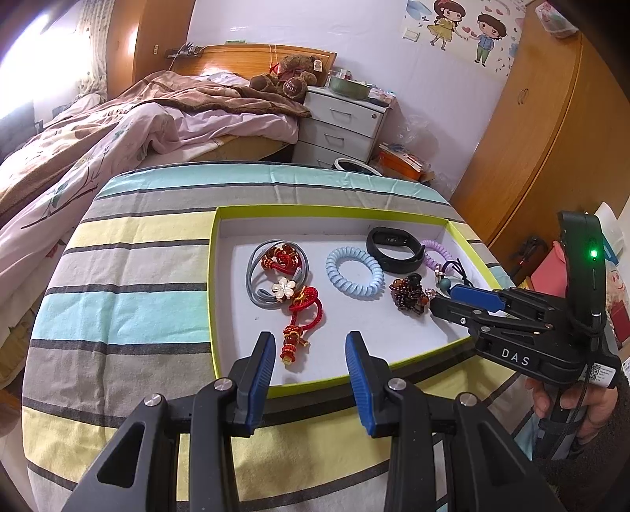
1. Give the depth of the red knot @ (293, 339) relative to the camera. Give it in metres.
Maybe 0.149 metres.
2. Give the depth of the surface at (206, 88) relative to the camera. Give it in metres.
Maybe 0.861 metres.
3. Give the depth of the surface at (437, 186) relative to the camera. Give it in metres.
Maybe 1.421 metres.
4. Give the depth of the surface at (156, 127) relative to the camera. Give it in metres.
Maybe 0.438 metres.
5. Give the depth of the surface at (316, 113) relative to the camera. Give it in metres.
Maybe 0.992 metres.
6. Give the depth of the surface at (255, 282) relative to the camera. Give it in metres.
Maybe 0.184 metres.
